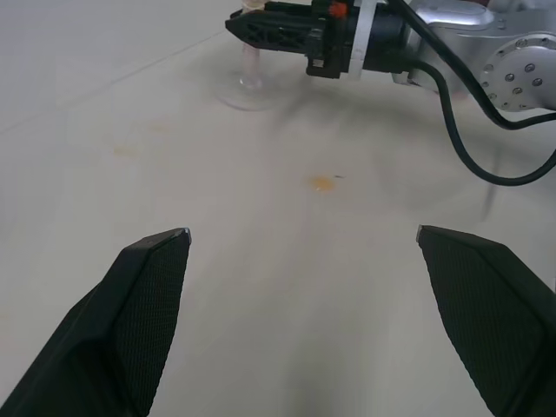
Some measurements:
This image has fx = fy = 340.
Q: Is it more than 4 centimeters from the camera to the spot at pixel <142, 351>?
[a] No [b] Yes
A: [b] Yes
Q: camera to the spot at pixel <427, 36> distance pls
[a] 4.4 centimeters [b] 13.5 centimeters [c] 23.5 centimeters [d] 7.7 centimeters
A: [c] 23.5 centimeters
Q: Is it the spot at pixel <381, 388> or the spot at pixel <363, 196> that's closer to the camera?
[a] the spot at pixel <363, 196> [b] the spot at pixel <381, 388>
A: [b] the spot at pixel <381, 388>
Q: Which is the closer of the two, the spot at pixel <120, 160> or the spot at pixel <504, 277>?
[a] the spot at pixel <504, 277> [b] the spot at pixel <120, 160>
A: [a] the spot at pixel <504, 277>
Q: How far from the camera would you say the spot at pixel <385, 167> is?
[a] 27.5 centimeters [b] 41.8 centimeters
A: [a] 27.5 centimeters
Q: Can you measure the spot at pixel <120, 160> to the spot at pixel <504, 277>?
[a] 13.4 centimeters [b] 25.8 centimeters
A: [b] 25.8 centimeters
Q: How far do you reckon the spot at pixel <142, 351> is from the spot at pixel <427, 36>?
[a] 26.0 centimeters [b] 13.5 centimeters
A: [a] 26.0 centimeters
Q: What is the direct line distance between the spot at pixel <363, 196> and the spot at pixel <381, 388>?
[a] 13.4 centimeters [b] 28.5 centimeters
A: [a] 13.4 centimeters
